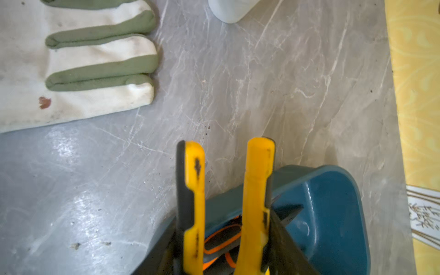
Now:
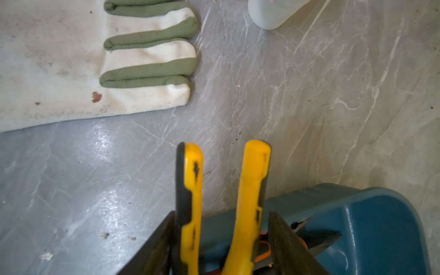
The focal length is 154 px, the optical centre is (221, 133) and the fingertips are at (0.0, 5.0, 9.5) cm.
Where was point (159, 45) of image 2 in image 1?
[114, 41]
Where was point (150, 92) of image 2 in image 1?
[109, 93]
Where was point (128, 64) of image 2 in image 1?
[79, 64]
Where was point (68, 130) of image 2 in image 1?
[13, 142]
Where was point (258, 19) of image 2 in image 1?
[219, 12]
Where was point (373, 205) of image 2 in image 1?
[325, 179]
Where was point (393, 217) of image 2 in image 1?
[340, 187]
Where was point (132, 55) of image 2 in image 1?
[83, 53]
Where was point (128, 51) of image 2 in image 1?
[77, 49]
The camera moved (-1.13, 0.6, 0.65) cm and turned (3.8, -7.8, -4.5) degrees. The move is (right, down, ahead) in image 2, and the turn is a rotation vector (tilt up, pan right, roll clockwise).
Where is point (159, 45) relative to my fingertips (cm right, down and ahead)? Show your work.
Match in image 1: (114, 41)
Lens distortion: small
Corrected for the turn = (114, 41) rotated by (-3.8, 7.8, 4.5) degrees = (152, 54)
Shift in y = 54 - 45 = 9 px, too small to triangulate
Depth by eye ≈ 15.7 cm
Right of the camera ≈ -6.3 cm
Down from the camera ≈ -8.4 cm
Offset = (right, down, depth) - fingertips = (-6.3, -8.4, 15.7) - (0.0, 5.0, 9.5) = (-6.3, -13.4, 6.2) cm
Between the fingers? no
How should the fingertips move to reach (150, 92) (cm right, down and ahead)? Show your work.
Match in image 1: (109, 93)
Lens distortion: small
Corrected for the turn = (109, 93) rotated by (-3.8, 7.8, 4.5) degrees = (142, 99)
Shift in x = 142 - 150 = -8 px, too small to triangulate
Depth by eye ≈ 15.4 cm
Right of the camera ≈ -7.1 cm
Down from the camera ≈ -3.8 cm
Offset = (right, down, depth) - fingertips = (-7.1, -3.8, 15.4) - (0.0, 5.0, 9.5) = (-7.1, -8.8, 5.9) cm
Between the fingers? no
